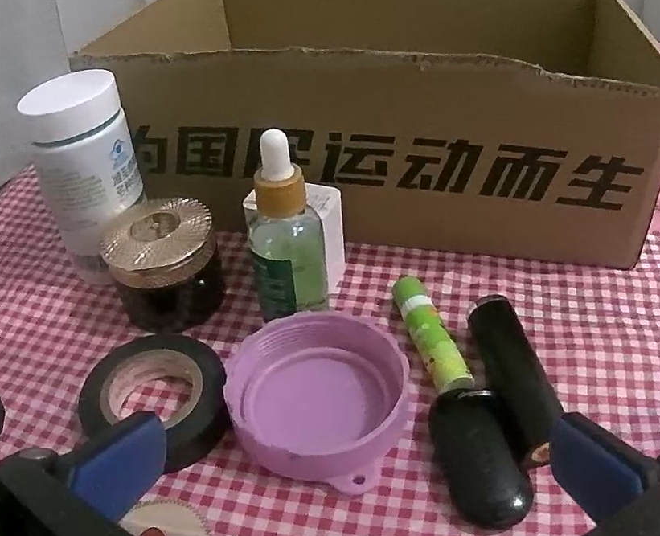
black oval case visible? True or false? True.
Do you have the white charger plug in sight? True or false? False.
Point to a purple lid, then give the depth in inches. <317, 402>, 10 inches
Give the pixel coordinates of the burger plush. Not visible.
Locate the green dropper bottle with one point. <286, 245>
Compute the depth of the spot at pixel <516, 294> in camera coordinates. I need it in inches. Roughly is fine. ~12 inches.
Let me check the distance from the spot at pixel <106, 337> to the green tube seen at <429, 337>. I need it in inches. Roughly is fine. ~6 inches.
